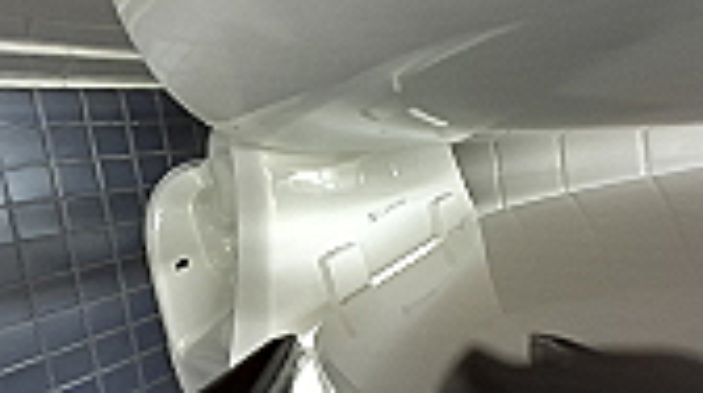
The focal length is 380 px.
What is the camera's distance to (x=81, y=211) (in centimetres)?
54.2

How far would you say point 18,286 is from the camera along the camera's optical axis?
49.7cm

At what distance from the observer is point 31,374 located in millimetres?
504

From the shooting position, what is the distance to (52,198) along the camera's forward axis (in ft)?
1.698

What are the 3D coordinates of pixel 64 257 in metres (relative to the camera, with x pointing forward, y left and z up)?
(0.526, 0.398, -0.071)

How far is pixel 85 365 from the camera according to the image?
1.798 feet

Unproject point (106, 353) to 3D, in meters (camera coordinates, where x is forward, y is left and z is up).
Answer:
(0.561, 0.361, -0.221)

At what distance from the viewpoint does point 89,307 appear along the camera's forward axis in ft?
1.787

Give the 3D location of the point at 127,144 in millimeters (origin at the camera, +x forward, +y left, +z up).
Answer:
(575, 337, 97)

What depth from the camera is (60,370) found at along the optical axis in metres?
0.529

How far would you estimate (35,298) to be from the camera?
0.507 meters

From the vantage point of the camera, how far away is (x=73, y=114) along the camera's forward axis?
0.529m
